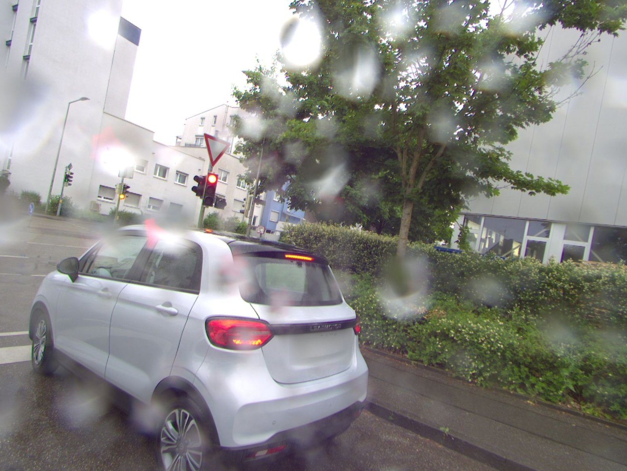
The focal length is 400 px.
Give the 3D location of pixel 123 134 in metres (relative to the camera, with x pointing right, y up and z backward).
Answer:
(-17.35, 8.87, -35.43)

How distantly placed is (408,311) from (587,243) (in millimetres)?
11259

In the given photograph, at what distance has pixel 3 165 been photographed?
28783mm

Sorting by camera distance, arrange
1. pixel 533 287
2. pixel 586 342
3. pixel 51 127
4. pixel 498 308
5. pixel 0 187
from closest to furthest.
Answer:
1. pixel 586 342
2. pixel 533 287
3. pixel 498 308
4. pixel 0 187
5. pixel 51 127

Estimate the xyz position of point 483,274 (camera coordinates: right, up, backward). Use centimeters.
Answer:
(319, -70, -762)

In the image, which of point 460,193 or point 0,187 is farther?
point 0,187

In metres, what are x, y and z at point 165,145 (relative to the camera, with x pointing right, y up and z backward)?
(-14.97, 8.66, -39.31)

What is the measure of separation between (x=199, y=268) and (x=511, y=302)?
21.0ft

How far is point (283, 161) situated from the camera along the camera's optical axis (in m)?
16.4

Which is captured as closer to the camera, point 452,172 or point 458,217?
point 452,172

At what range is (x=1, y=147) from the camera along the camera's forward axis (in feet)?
95.9

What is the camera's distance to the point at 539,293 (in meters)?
6.80

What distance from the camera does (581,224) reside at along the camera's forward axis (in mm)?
14619

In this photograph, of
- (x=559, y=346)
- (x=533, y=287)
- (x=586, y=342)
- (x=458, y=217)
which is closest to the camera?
(x=559, y=346)

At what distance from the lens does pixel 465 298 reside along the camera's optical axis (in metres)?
7.87

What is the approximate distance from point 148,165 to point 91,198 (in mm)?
6475

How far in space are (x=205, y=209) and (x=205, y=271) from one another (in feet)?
140

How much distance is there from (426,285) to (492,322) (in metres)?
1.91

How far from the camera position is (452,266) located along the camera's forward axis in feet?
26.2

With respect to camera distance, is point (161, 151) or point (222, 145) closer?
point (222, 145)

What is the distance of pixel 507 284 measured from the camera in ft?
23.8

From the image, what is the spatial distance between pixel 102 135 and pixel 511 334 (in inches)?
1439

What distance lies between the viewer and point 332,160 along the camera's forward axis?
938cm
